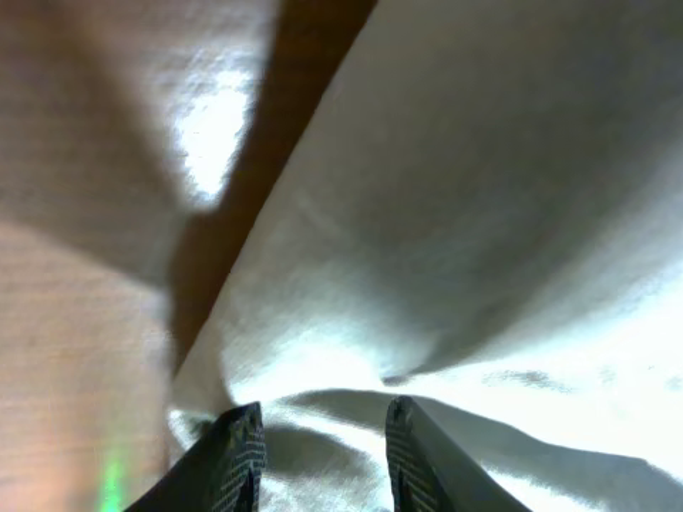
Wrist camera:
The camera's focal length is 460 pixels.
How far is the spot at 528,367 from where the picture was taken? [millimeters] 122 mm
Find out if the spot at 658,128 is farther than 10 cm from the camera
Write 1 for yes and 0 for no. 0
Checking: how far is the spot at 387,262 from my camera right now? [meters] 0.09 m
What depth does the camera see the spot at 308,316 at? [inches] 4 in
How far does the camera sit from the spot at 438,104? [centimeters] 7 cm
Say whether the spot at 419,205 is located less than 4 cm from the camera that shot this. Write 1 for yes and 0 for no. 0
